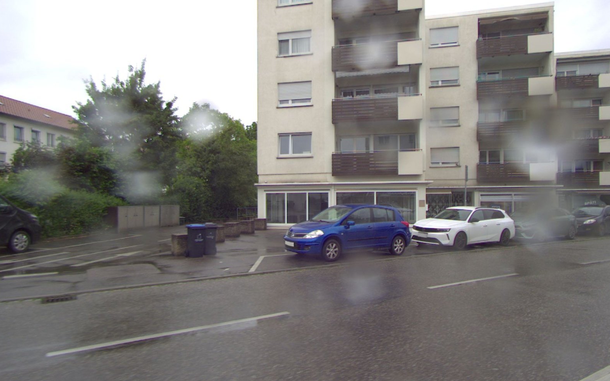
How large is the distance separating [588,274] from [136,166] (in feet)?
69.8

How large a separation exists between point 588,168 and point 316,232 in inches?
1356

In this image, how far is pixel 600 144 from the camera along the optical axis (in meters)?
34.1

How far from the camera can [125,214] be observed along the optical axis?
1868 centimetres

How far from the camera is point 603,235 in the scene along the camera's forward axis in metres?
17.6

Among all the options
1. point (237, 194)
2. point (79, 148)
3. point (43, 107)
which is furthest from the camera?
point (43, 107)

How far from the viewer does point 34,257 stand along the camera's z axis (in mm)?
10101

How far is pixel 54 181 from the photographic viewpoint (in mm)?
15261

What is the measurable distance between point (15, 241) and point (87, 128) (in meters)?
13.6

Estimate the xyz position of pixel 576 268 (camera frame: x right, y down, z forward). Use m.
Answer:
(6.17, 1.71, 8.76)

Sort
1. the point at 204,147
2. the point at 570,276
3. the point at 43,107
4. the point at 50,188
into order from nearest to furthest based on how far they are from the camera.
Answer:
the point at 570,276, the point at 50,188, the point at 204,147, the point at 43,107

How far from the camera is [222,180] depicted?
107 feet

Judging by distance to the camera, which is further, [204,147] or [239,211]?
[239,211]

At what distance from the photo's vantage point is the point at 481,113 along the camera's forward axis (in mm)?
28668

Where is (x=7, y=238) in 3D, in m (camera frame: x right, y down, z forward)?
(-8.80, 1.37, 11.01)

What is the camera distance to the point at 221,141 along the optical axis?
3406 cm

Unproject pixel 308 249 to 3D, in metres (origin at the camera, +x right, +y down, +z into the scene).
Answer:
(0.09, 1.52, 10.14)

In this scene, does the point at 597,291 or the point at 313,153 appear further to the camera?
the point at 313,153

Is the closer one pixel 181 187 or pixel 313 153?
pixel 313 153

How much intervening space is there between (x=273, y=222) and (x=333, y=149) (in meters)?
5.13

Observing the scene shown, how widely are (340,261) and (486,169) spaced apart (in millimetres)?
20304

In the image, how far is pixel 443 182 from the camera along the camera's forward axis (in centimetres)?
2744

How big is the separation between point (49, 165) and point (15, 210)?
7296 millimetres
